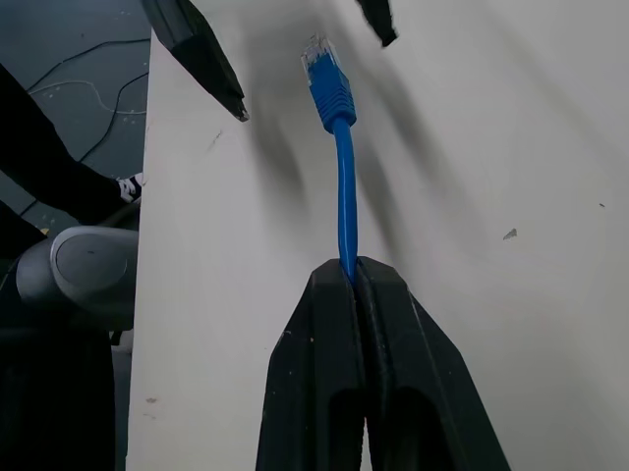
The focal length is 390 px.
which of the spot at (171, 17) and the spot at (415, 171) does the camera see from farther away the spot at (415, 171)
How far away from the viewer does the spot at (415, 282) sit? 15.3 centimetres
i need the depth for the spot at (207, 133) 20.8 centimetres
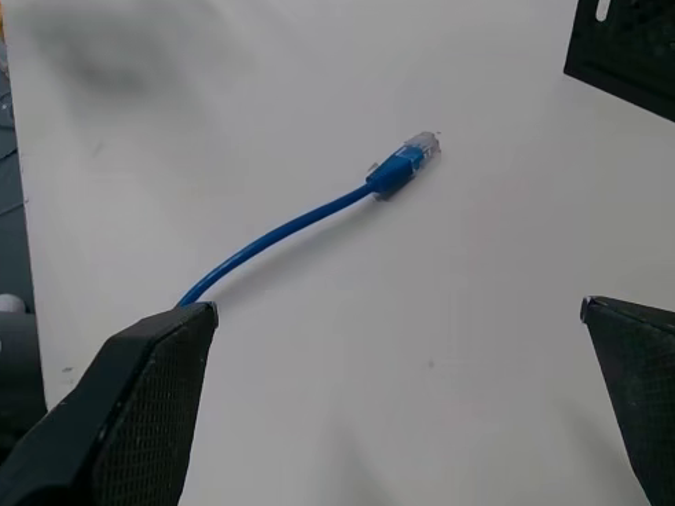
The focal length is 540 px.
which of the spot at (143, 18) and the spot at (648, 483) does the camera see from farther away the spot at (143, 18)
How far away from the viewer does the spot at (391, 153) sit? 25.1 centimetres
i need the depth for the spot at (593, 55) 25.9 centimetres
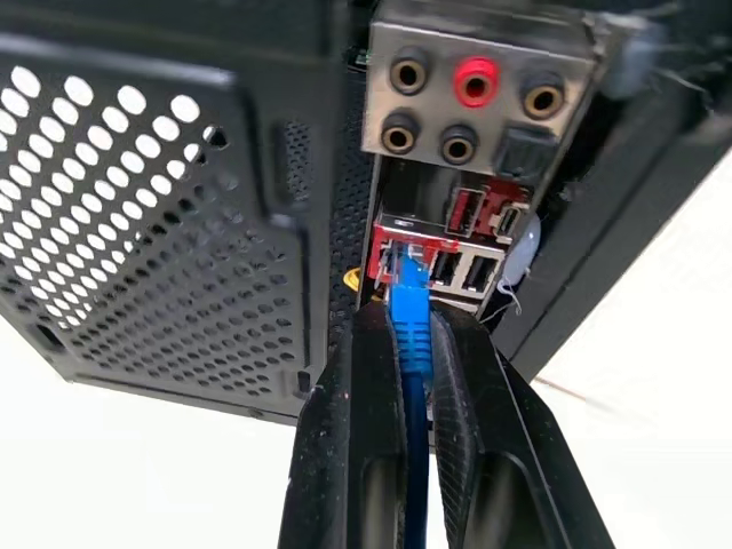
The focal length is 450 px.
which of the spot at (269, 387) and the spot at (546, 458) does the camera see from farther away the spot at (269, 387)
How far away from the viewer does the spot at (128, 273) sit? 13.1 centimetres
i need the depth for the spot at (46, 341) 17.9 centimetres
